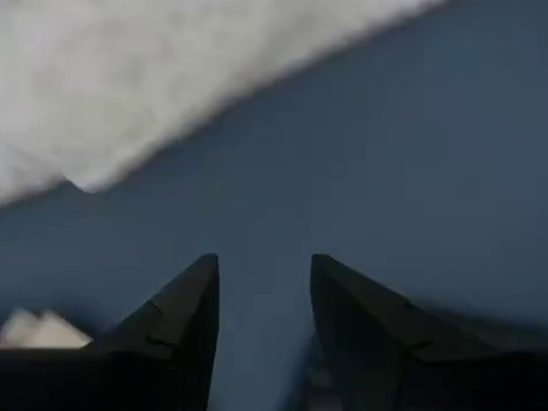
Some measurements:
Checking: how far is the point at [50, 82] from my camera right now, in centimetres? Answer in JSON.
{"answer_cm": 21.1}

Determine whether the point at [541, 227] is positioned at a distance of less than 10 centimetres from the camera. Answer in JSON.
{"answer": false}

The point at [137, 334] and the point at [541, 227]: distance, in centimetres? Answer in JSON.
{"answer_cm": 27.2}

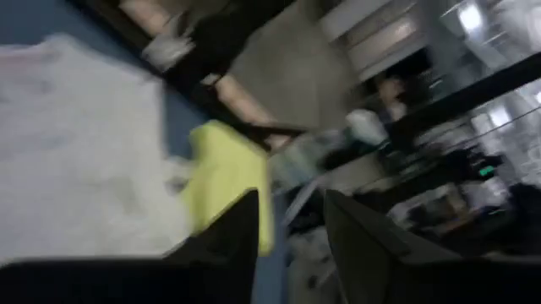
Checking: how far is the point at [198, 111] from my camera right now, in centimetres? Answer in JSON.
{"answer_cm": 55.0}

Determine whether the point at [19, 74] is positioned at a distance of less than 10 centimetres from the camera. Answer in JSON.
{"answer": false}

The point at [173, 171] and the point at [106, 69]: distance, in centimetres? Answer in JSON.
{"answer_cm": 18.8}

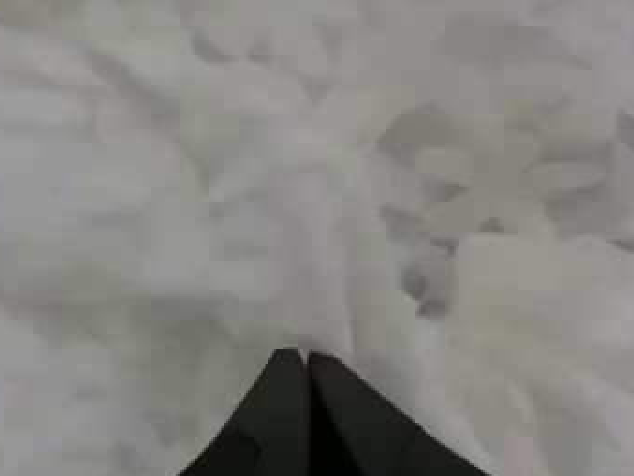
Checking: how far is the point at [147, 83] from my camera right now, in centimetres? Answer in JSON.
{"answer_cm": 14.5}

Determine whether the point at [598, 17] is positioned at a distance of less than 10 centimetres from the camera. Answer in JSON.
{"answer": false}

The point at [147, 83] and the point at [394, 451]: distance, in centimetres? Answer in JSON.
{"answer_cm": 11.1}

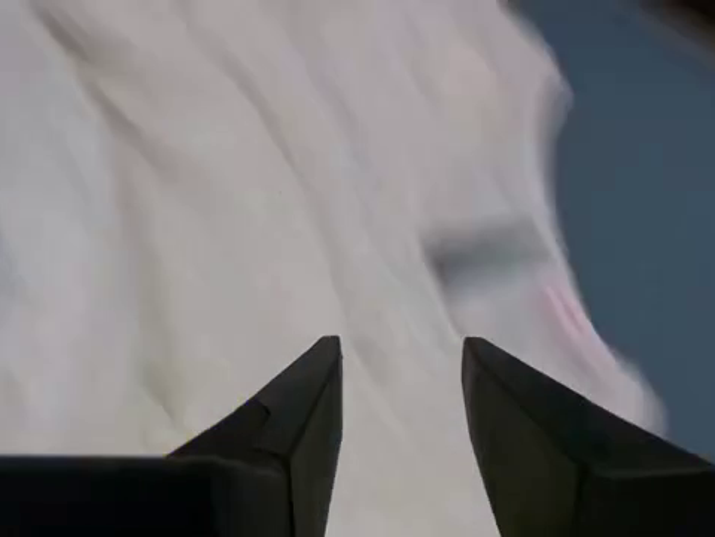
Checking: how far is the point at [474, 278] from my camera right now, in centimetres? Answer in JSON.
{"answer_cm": 32.3}

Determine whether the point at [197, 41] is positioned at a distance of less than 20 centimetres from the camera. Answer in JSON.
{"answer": false}

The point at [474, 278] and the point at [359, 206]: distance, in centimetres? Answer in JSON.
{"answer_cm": 9.2}

